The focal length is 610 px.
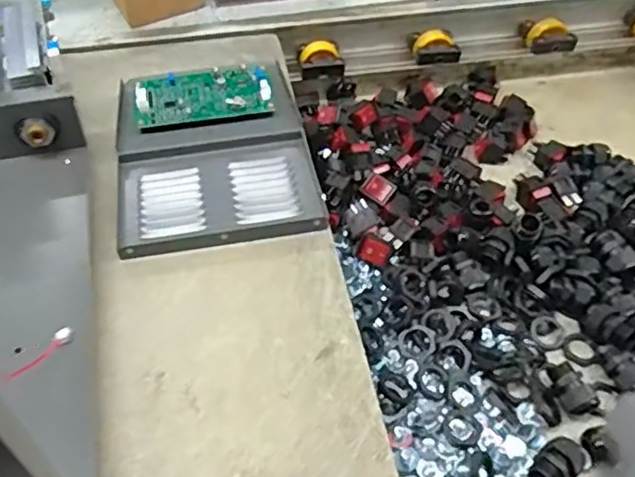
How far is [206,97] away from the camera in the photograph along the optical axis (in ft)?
1.946

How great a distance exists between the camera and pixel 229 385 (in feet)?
1.442

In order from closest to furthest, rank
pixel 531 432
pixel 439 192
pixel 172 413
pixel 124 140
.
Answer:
pixel 172 413, pixel 531 432, pixel 124 140, pixel 439 192

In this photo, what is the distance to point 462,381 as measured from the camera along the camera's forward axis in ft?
1.693

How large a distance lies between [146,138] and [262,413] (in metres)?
0.291

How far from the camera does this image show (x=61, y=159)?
0.549m

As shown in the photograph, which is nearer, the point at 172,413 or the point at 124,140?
the point at 172,413

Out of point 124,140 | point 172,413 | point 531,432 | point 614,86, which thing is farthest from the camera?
point 614,86

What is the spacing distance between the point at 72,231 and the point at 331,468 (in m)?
0.278

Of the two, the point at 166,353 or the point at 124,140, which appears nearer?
the point at 166,353

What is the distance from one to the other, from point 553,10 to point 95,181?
1.990 ft

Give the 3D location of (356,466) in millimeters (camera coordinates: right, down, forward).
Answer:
(24, 146, 407)

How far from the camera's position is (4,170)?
53.5 centimetres

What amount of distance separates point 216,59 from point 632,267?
466mm

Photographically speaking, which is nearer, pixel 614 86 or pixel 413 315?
pixel 413 315

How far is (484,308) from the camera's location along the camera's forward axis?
22.26 inches

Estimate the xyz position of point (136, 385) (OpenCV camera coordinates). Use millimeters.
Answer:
(-130, 105, 434)

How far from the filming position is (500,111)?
2.387 feet

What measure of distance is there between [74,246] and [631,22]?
0.728 m

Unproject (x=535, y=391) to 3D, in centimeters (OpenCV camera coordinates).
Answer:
(17.4, 12.2, 52.0)

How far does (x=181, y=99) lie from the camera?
58.9 cm

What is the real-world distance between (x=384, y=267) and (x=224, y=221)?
156 millimetres

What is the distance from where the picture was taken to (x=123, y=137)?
57.1 cm
